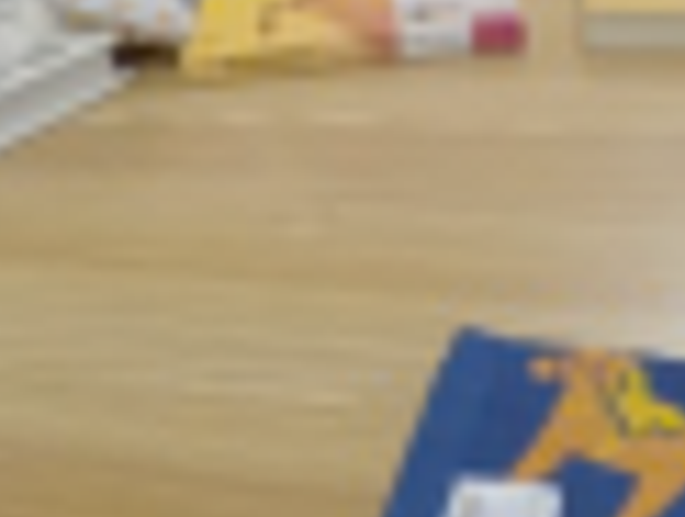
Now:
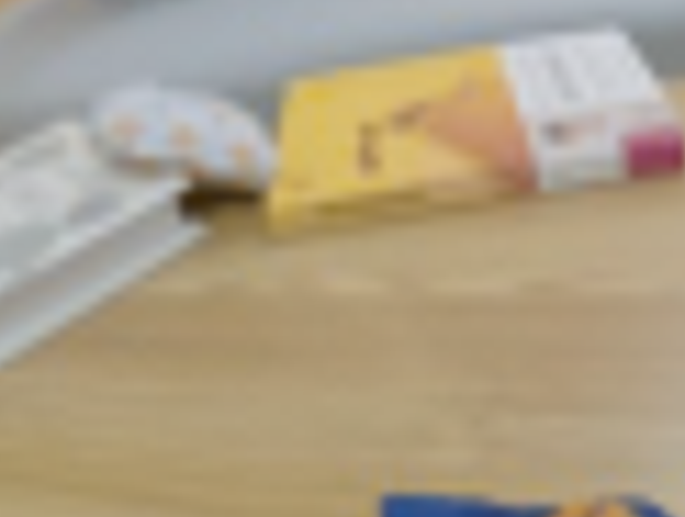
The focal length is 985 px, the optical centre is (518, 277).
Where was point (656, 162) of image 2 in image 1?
[497, 39]
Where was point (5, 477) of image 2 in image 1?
out of view
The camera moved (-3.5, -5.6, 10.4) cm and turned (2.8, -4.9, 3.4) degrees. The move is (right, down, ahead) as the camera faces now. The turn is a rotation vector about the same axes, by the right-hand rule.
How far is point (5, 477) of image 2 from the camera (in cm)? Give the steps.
Same point in image 1: out of view, so can't triangulate
Estimated depth ≈ 34.0 cm
